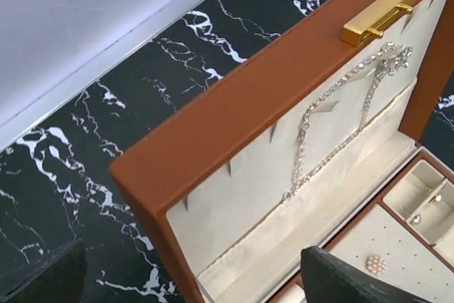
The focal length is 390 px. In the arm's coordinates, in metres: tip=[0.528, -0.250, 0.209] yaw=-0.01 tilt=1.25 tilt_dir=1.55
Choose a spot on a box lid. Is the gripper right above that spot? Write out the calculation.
Box lid: at (212, 171)
Going straight down, the gripper lands at: (193, 274)
Error right in the image ≈ 0.006 m
Error up in the image ≈ 0.021 m
Image right, in the arm's axes = (cos(yaw), sin(yaw)) = (cos(-0.01), sin(-0.01)) = (1.000, -0.010)
Image up, in the arm's axes = (-sin(yaw), cos(yaw)) = (0.010, 1.000)
Move = error right × image right + error up × image up = 0.006 × (1.000, -0.010) + 0.021 × (0.010, 1.000) = (0.006, 0.021) m
Goal = tip + move = (0.528, -0.250) + (0.006, 0.021) = (0.534, -0.229) m
Length of the move = √(0.006² + 0.021²) = 0.022 m
Lined up (within 0.02 m)? 0.022 ≥ 0.02, so no
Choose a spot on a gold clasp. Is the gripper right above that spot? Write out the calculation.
Gold clasp: at (369, 23)
Going straight down, the gripper lands at: (193, 274)
Error right in the image ≈ 0.062 m
Error up in the image ≈ 0.078 m
Image right, in the arm's axes = (cos(yaw), sin(yaw)) = (cos(-0.01), sin(-0.01)) = (1.000, -0.010)
Image up, in the arm's axes = (-sin(yaw), cos(yaw)) = (0.010, 1.000)
Move = error right × image right + error up × image up = 0.062 × (1.000, -0.010) + 0.078 × (0.010, 1.000) = (0.063, 0.077) m
Goal = tip + move = (0.528, -0.250) + (0.063, 0.077) = (0.591, -0.173) m
Length of the move = √(0.063² + 0.077²) = 0.099 m
Lined up (within 0.02 m)? 0.099 ≥ 0.02, so no
